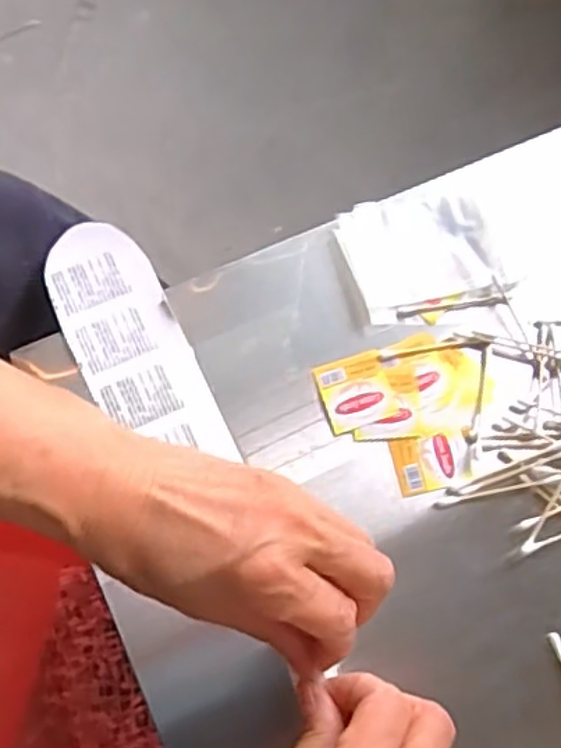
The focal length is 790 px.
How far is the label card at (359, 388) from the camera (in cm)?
46.1
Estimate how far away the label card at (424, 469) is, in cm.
45.1
